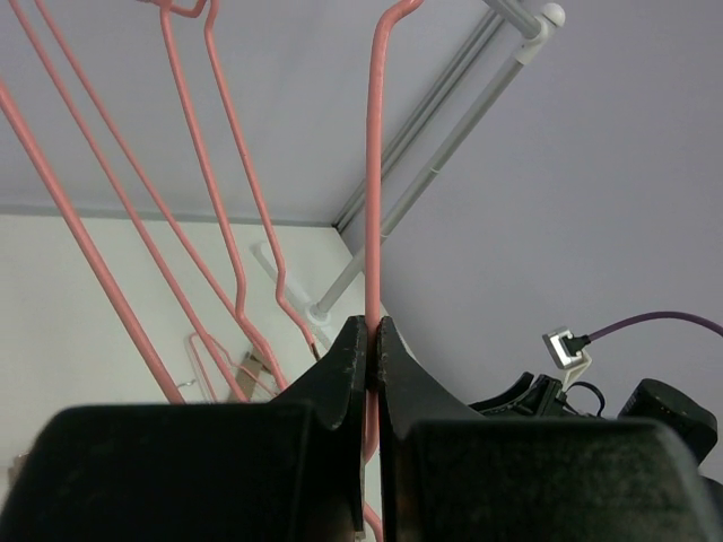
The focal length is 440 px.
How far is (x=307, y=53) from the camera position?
0.716 m

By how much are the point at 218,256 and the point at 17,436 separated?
0.414 metres

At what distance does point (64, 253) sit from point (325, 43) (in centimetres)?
51.9

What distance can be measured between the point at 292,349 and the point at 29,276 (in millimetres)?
395

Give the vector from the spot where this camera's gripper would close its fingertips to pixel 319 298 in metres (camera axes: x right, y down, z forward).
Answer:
(-0.099, 0.036, 0.753)

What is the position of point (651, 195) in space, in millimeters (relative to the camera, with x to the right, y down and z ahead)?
(456, -122, 701)

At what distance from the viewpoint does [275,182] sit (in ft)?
3.014

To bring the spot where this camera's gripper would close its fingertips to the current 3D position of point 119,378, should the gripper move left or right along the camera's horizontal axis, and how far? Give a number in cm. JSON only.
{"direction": "left", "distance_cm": 32.6}

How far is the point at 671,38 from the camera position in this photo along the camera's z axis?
2.209 ft

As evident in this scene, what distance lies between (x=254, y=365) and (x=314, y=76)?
497mm

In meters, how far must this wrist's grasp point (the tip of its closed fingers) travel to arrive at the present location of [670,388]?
0.372

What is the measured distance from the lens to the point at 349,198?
1.101m

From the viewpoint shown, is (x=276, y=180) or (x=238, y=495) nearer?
(x=238, y=495)

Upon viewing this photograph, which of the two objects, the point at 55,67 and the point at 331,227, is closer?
the point at 55,67

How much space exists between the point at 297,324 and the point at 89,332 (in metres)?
0.326

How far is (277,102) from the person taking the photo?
761 millimetres

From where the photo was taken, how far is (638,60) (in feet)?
2.304

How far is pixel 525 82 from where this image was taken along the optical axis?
0.822m

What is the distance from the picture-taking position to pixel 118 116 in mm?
639

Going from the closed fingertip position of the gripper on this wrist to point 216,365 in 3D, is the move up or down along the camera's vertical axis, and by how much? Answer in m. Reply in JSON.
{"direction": "down", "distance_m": 0.122}

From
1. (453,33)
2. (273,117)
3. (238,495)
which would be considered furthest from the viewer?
(453,33)

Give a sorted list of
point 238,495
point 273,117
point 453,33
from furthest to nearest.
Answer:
1. point 453,33
2. point 273,117
3. point 238,495

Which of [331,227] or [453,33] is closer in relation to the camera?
[453,33]

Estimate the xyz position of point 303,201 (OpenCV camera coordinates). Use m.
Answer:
(-0.147, -0.162, 1.018)

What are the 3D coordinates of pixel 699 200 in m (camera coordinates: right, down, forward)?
(0.504, -0.108, 0.661)

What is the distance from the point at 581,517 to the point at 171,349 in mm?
689

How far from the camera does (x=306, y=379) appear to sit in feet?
0.299
